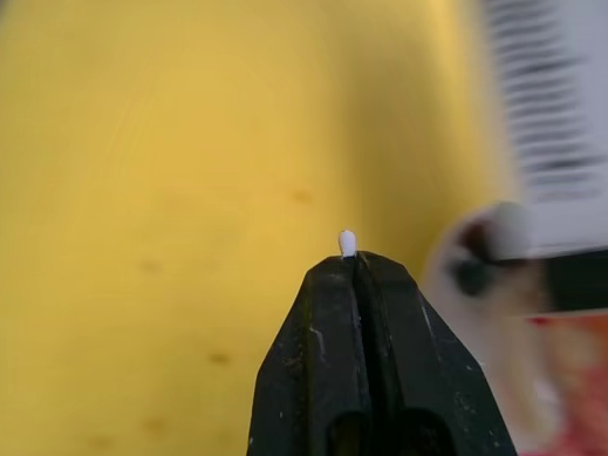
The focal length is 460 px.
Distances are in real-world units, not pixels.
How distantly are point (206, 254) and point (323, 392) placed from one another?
91 millimetres

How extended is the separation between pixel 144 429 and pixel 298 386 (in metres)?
0.07

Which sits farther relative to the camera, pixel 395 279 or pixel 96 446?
pixel 96 446

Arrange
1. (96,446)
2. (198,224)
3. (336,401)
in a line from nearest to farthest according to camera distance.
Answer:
(336,401) < (96,446) < (198,224)

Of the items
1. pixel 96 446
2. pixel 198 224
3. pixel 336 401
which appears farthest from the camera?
pixel 198 224

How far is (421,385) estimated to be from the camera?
6.1 cm

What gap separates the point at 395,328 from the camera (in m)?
0.07

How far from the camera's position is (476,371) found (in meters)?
0.07

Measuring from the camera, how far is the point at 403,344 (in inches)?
2.58

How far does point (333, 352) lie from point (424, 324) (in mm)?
15

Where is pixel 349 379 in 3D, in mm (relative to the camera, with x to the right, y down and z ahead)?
(6, 20, 62)

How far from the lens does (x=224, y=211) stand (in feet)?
0.50

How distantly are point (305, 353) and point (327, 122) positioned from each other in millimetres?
127

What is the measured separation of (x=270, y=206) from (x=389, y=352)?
0.323 ft

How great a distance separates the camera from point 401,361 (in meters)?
0.06

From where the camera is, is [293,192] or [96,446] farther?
[293,192]

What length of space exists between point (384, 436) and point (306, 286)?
1.12 inches

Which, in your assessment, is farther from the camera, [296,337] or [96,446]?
[96,446]

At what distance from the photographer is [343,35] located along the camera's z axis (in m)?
0.20

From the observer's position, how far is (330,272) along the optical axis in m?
0.08

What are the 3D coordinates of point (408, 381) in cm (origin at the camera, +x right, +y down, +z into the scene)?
(1.4, 2.0, 6.1)

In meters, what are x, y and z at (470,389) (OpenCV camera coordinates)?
(0.023, 0.022, 0.062)

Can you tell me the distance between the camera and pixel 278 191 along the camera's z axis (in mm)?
161
